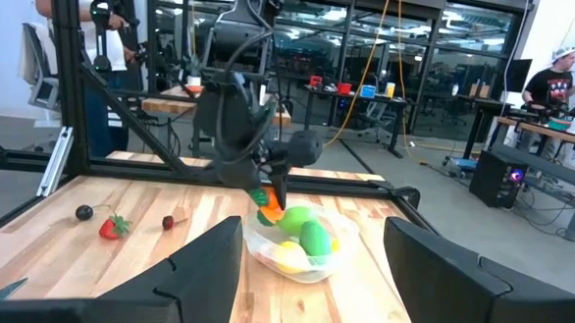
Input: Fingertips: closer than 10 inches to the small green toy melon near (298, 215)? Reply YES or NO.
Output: NO
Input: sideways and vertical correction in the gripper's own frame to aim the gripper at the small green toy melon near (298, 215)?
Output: left by 0.1 inches / down by 7.7 inches
